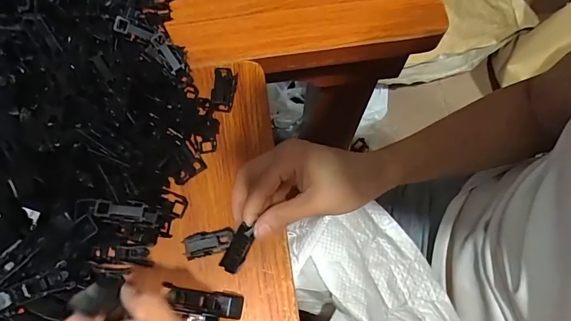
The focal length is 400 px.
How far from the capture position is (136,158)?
328 mm

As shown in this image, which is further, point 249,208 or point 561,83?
point 561,83

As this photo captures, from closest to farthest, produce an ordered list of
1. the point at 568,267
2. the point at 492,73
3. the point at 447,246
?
the point at 568,267 < the point at 447,246 < the point at 492,73

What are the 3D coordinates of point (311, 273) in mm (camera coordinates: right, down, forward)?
(31, 135, 481)

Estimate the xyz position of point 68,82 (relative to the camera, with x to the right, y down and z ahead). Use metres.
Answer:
(-0.182, -0.066, 0.331)

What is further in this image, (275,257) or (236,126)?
(236,126)

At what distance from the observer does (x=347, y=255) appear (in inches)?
16.23

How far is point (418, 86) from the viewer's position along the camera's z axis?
107.2 centimetres

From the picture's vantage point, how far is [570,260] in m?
0.241

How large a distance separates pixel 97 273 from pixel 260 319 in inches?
5.57

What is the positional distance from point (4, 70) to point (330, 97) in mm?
403

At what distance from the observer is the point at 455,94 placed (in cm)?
109.9

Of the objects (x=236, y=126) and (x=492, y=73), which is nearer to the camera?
(x=236, y=126)

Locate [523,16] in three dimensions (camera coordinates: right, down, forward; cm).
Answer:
(55.3, -33.5, 97.4)

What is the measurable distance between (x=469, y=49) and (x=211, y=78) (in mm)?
862

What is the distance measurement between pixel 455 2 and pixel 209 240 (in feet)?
3.113

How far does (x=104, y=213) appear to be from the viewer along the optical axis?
31.5 cm

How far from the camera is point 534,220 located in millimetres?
280

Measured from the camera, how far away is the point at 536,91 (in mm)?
372

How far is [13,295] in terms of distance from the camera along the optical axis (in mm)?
303

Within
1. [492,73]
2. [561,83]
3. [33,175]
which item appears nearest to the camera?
[33,175]

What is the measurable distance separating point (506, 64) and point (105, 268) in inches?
38.37

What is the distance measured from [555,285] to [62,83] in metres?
0.386
